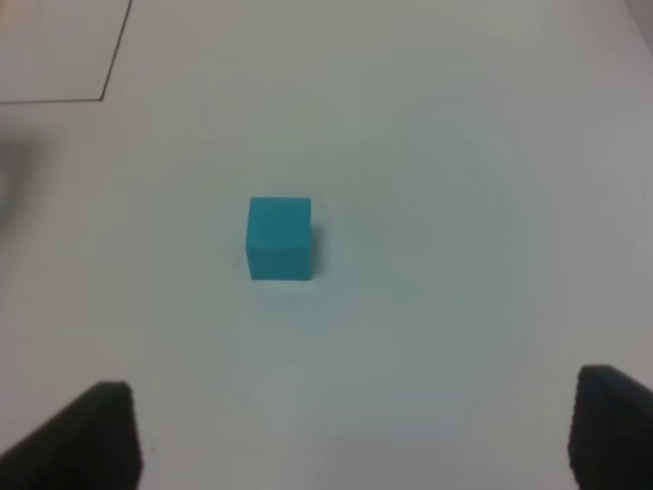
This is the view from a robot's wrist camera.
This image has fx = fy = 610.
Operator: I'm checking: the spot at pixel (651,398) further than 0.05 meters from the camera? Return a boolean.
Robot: True
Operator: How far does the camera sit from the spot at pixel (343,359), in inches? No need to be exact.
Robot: Roughly 14 inches
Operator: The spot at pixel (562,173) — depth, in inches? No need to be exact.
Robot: Roughly 17 inches
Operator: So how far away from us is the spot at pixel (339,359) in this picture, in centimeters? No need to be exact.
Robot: Roughly 35 centimeters
